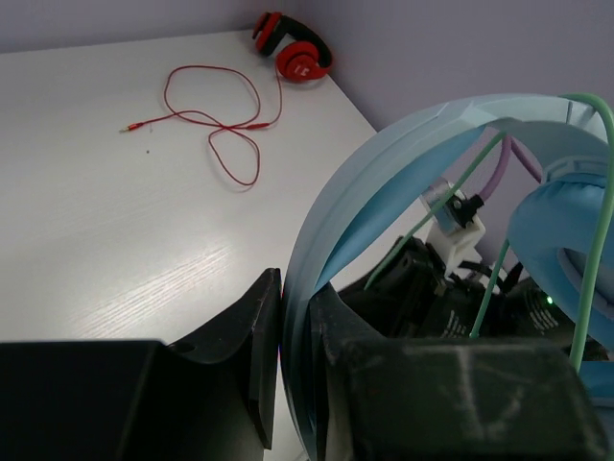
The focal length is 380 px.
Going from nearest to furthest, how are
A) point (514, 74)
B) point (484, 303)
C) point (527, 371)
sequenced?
point (527, 371) < point (484, 303) < point (514, 74)

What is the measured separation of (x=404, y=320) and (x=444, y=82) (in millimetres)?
569

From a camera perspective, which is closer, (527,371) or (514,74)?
(527,371)

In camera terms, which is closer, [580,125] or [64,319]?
[580,125]

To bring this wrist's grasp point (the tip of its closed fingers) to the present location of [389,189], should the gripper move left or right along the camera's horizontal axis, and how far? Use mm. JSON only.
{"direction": "right", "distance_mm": 31}

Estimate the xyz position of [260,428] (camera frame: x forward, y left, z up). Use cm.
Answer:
(8.6, 1.1, -4.4)

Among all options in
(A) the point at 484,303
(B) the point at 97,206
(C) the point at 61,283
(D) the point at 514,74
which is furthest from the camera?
(D) the point at 514,74

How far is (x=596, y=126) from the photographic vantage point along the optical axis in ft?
0.399

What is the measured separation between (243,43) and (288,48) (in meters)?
0.120

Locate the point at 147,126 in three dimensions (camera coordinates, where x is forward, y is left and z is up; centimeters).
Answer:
(58.5, 25.5, 17.2)

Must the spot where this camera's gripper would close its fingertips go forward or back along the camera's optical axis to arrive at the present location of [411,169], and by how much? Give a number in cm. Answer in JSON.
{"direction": "back", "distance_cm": 3.2}

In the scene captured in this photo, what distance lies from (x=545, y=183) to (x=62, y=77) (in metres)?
0.661

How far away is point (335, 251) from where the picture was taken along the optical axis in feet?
0.381

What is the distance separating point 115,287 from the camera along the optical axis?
0.456m

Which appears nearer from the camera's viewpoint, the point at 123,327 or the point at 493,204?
the point at 123,327

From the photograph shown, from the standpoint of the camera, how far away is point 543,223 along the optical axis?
0.160 meters

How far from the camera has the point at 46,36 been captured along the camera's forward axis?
56.7 centimetres

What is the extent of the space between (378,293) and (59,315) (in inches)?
14.08

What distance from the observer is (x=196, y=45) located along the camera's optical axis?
2.362 feet

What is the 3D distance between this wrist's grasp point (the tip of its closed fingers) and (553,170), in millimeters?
113

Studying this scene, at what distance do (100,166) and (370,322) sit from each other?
434mm

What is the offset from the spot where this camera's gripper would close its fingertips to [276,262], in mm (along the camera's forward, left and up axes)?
(420, 44, -24)

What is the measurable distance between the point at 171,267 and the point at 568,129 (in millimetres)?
465

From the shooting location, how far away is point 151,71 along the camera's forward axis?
641 millimetres

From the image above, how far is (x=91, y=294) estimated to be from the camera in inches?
17.38

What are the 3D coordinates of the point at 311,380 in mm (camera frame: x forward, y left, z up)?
(119, -1, -46)

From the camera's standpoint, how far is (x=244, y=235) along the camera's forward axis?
1.862ft
